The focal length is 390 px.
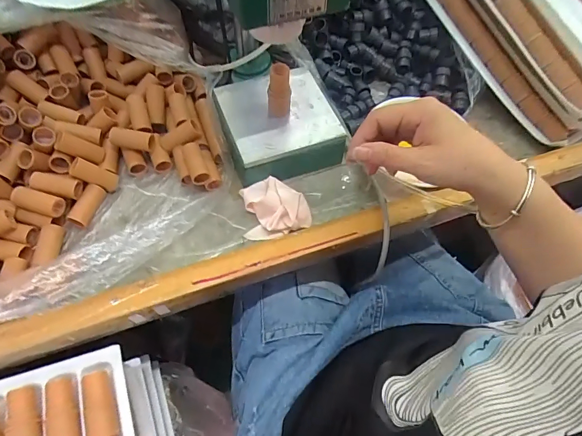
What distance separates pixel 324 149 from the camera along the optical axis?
448mm

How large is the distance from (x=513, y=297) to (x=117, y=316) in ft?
1.943

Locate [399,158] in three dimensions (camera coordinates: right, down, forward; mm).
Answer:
(89, -49, 322)

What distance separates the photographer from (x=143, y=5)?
0.464 m

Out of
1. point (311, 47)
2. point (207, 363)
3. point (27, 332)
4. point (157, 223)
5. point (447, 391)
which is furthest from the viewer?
point (207, 363)

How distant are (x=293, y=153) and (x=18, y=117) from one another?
0.969 feet

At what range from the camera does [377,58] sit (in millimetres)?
541

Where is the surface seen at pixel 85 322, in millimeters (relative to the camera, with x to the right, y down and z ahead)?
(-185, 94, 353)

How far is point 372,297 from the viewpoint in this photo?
1.516ft

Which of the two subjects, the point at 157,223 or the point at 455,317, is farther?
the point at 455,317

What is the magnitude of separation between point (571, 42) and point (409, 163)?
38.1 centimetres

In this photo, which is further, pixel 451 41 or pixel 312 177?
pixel 451 41

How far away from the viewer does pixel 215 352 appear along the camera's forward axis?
0.924 meters

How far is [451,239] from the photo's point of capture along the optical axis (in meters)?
0.844

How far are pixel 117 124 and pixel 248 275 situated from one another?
241 mm

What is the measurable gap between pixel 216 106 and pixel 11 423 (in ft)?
1.196

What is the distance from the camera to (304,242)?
0.402 meters

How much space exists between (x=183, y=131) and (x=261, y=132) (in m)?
0.093

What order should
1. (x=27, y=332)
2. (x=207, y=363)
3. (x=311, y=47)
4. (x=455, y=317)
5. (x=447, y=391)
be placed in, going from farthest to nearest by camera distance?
1. (x=207, y=363)
2. (x=311, y=47)
3. (x=455, y=317)
4. (x=27, y=332)
5. (x=447, y=391)

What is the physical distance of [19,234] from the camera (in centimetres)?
39.7

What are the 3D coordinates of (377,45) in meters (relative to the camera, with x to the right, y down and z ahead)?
(0.119, -0.238, 0.541)

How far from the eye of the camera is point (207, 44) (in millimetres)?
545

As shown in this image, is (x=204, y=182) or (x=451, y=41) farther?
(x=451, y=41)
